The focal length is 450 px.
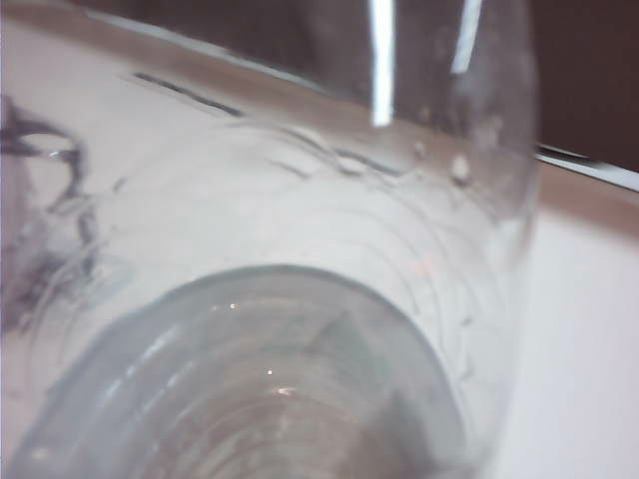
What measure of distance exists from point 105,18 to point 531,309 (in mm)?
815

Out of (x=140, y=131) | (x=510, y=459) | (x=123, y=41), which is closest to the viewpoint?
(x=510, y=459)

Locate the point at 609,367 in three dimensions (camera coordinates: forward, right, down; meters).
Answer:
(0.258, 0.161, 0.074)

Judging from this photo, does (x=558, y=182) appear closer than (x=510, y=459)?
No

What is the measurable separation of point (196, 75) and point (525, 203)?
17.37 inches

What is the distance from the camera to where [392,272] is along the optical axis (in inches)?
12.29

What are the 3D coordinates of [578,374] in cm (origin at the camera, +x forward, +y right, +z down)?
(25.2, 14.0, 7.5)

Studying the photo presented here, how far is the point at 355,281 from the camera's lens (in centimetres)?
29.9

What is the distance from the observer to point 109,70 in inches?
23.07

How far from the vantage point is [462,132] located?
1.660ft

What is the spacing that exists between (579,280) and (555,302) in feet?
0.125

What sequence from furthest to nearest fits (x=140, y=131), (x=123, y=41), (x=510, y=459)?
(x=123, y=41) → (x=140, y=131) → (x=510, y=459)

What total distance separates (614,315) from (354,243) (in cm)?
17.6

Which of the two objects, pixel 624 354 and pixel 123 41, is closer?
pixel 624 354

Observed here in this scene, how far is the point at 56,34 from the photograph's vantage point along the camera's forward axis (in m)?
0.693

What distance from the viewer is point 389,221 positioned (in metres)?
0.365

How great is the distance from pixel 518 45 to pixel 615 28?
0.084 m

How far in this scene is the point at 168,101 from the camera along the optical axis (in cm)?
51.8

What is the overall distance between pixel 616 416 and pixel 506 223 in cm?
18.3

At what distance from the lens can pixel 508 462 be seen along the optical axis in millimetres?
205

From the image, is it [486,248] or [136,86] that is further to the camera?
[136,86]

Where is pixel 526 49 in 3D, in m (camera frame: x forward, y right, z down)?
(0.439, 0.194, -0.182)

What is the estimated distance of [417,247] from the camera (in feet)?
1.115
